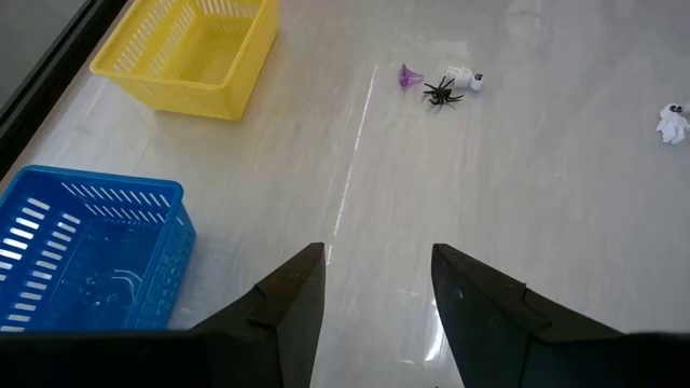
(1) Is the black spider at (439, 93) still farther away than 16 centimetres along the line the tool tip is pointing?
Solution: Yes.
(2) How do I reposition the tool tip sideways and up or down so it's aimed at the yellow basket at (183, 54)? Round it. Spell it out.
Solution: Seventeen centimetres left, then seven centimetres up.
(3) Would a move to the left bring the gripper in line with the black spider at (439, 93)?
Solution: No.
